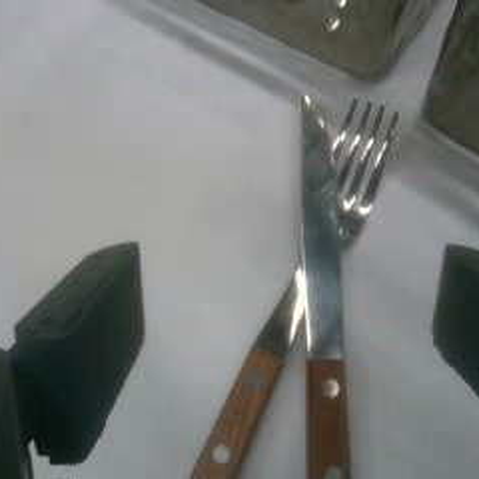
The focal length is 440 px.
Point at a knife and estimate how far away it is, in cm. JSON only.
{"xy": [328, 420], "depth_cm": 14.3}
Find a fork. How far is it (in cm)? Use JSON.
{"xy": [222, 458], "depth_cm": 14.6}
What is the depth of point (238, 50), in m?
0.207
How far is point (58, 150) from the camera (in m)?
0.210
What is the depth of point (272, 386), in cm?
15.2
